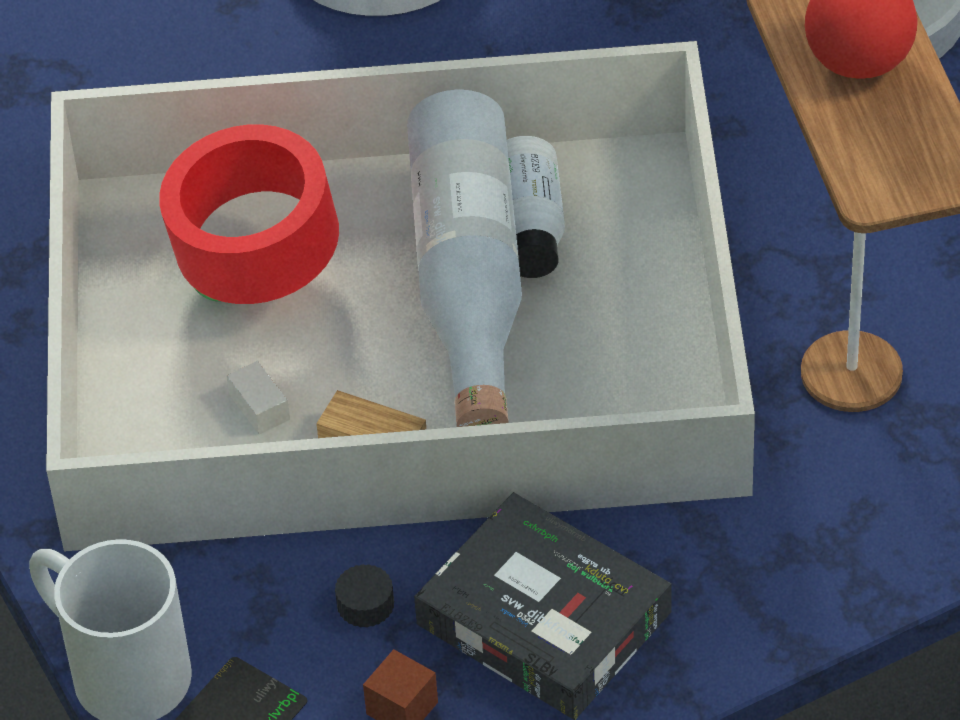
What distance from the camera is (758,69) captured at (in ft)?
7.47

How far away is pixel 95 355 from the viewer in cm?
213.8

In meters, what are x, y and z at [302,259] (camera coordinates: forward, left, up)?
(2.101, 0.105, 0.060)

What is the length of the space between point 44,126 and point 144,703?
0.47 metres

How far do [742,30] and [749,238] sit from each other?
0.18m

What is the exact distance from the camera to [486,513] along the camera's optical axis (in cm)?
204.7

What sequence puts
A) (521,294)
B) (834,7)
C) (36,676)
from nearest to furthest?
1. (834,7)
2. (521,294)
3. (36,676)

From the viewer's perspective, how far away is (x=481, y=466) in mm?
2014

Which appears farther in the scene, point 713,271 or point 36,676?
point 36,676

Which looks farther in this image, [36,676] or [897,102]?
[36,676]

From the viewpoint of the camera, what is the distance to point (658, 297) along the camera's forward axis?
7.052 ft

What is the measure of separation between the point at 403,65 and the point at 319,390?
0.22m

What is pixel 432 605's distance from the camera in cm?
197.5

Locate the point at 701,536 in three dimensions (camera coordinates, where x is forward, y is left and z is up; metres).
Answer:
(2.034, -0.127, -0.101)

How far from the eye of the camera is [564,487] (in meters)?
2.03

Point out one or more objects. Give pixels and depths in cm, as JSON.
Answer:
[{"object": "cube", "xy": [400, 690], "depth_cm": 193.8}]

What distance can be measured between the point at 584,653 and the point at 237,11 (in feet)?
1.93

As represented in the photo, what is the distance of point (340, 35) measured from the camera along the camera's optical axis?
91.02 inches
